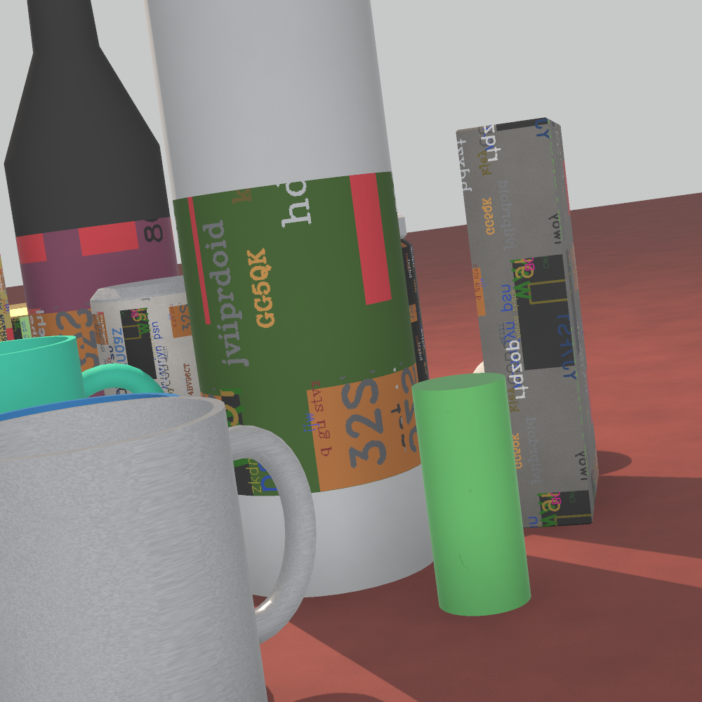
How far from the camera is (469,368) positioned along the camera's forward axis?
1013mm

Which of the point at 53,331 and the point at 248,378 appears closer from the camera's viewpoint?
the point at 248,378

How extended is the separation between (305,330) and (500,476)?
91 mm

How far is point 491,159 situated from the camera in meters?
0.503

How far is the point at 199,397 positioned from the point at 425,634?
0.120 meters

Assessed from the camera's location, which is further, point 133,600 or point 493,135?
point 493,135

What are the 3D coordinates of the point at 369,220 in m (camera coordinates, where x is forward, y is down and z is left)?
(0.465, -0.049, -0.007)

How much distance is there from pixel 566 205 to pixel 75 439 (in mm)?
277

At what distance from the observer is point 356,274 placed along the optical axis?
46.0cm

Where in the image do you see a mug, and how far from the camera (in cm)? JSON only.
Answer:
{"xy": [140, 554], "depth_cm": 29.9}

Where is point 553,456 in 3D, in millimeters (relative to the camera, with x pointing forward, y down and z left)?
(515, 44, -84)

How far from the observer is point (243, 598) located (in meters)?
0.327

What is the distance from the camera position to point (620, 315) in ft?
4.070

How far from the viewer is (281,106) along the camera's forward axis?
0.446 m

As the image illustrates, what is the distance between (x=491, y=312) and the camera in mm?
512

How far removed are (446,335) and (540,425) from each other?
75.1 cm

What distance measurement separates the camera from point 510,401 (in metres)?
0.515

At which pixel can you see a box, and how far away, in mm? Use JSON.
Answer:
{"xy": [532, 312], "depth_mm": 508}

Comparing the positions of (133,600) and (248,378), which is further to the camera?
(248,378)
